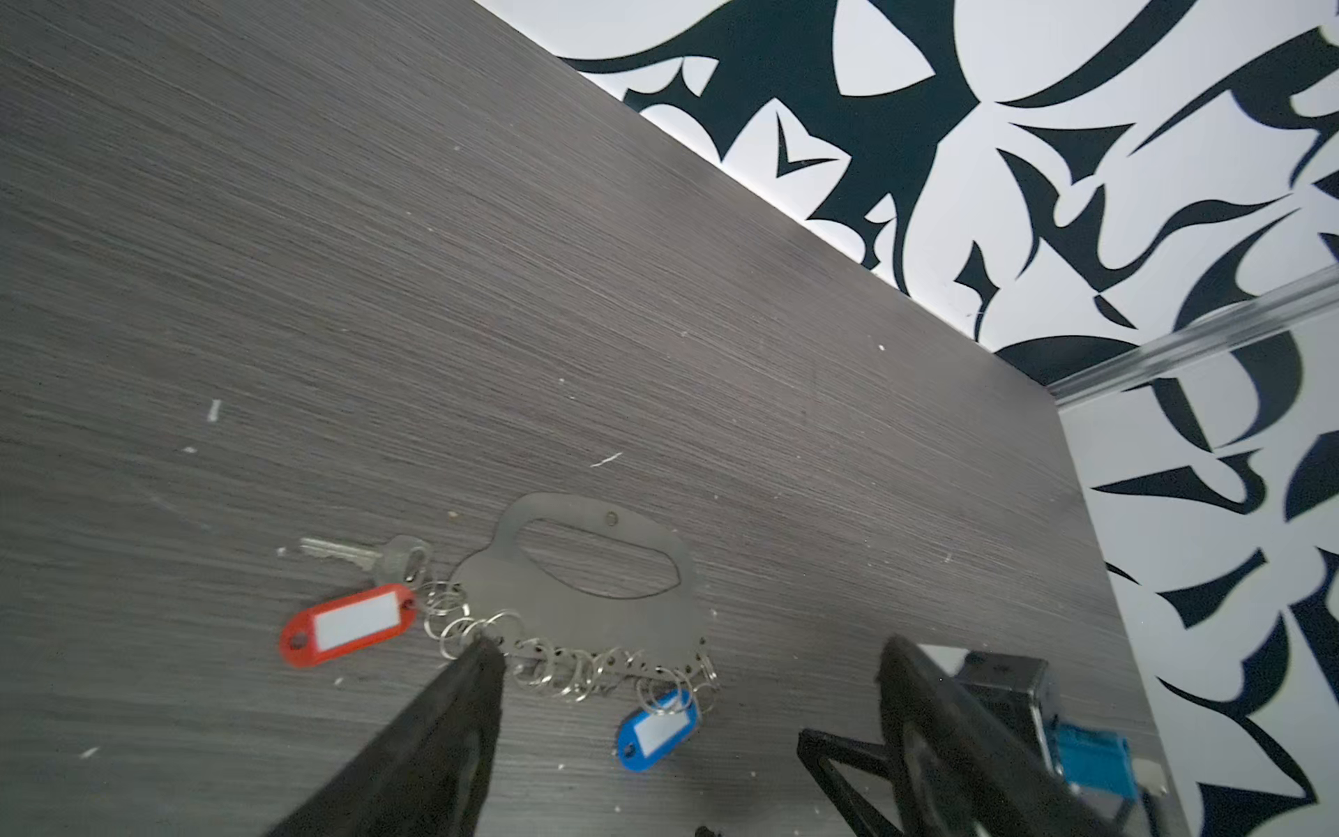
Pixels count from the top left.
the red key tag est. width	0.02 meters
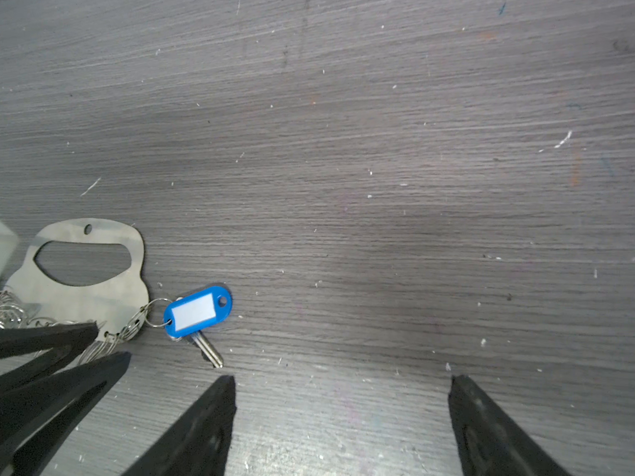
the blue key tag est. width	0.02 meters
